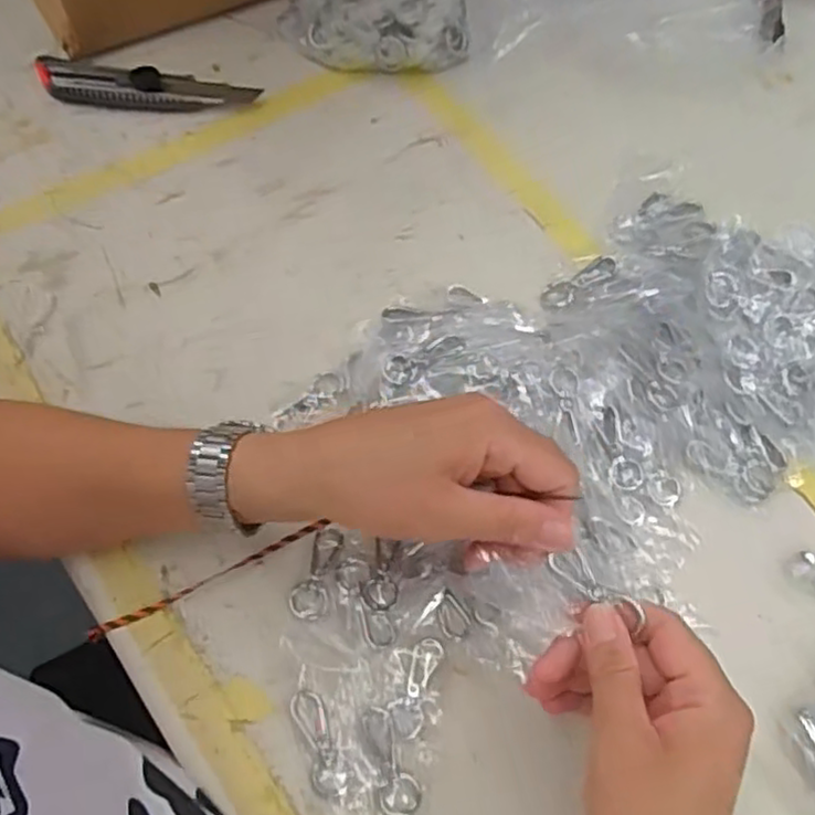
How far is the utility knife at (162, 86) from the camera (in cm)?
58.7
